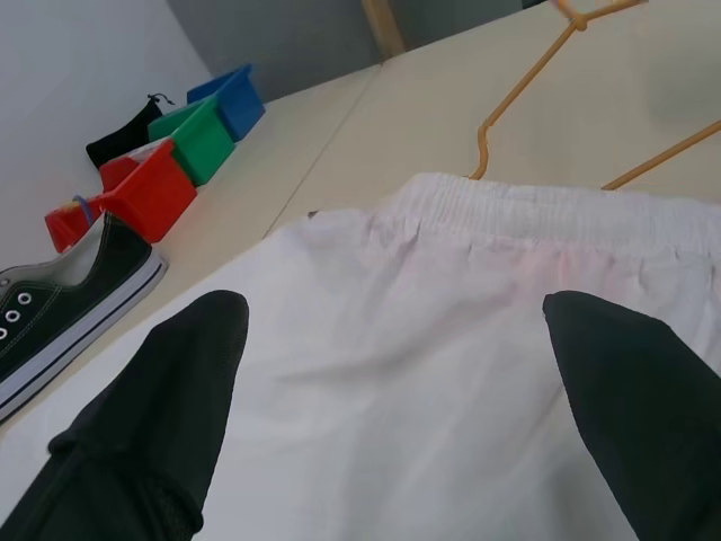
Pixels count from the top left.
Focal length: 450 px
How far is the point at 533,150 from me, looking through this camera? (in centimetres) 32.4 centimetres
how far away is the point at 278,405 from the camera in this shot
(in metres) 0.229 metres
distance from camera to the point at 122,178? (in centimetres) 59.8 centimetres
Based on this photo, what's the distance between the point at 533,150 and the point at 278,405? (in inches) 9.8 inches
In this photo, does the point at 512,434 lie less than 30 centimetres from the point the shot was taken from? yep
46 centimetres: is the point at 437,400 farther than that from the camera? nope
